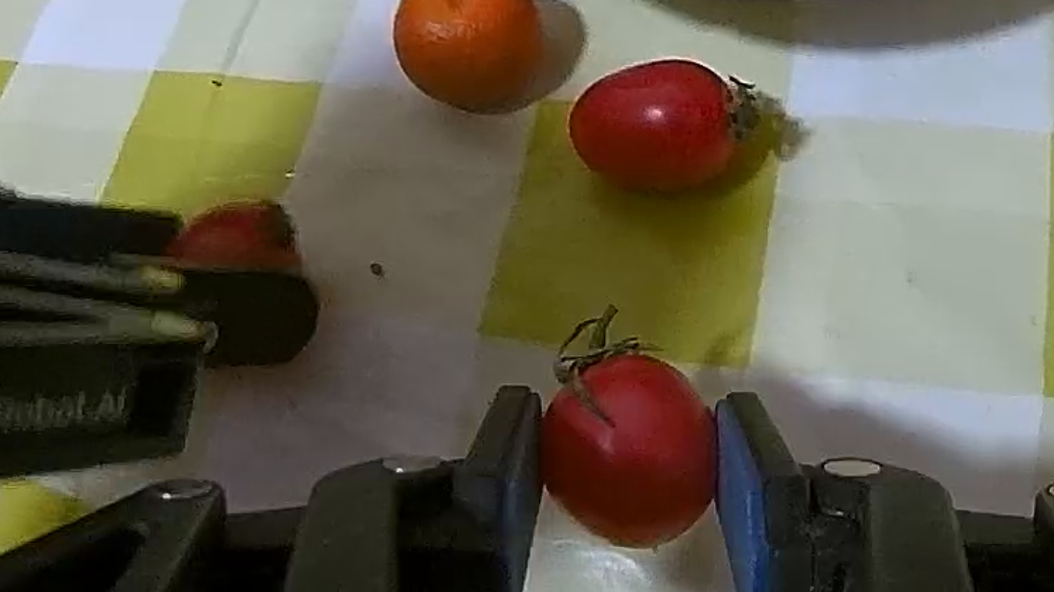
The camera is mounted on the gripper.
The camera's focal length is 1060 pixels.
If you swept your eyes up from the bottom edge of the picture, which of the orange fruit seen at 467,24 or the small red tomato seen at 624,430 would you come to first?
the small red tomato
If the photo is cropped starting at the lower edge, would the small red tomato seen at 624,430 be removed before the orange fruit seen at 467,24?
yes
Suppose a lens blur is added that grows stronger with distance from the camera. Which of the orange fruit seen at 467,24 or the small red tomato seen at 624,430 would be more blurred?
the orange fruit
